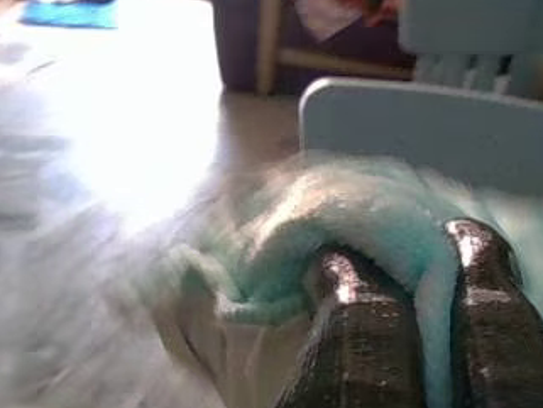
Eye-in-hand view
<question>Estimate the distance that separates pixel 249,314 and pixel 208,268. Measure in mm. Leave out the unit.</question>
<answer>16</answer>
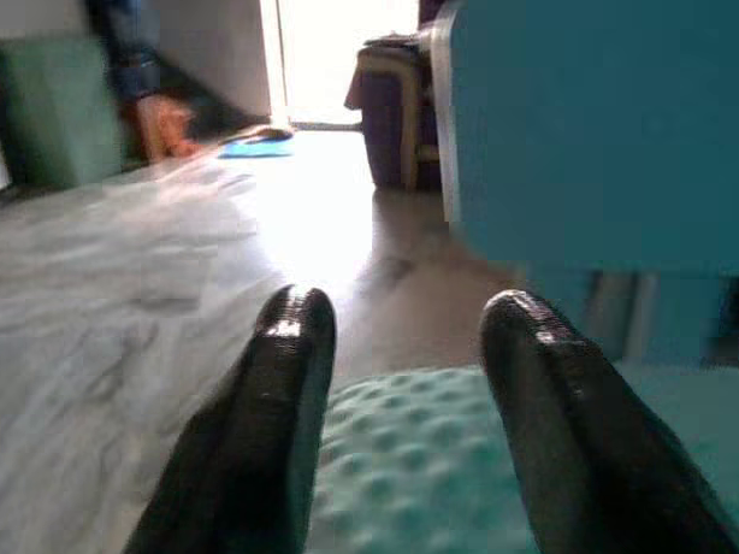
<question>Estimate the distance that separates pixel 143,453 and pixel 253,349. Measure in mm. Leave out the unit.</question>
<answer>855</answer>
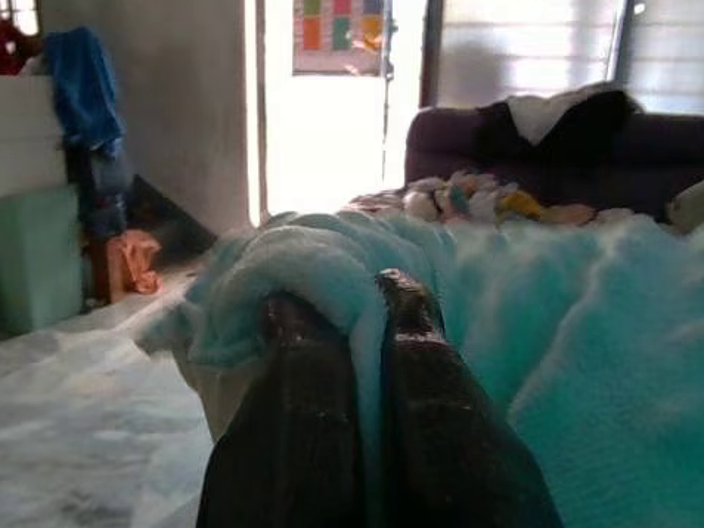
<question>Estimate the distance that separates pixel 366,393 and pixel 467,213. Measure in mm. Leave out the unit.</question>
<answer>1859</answer>
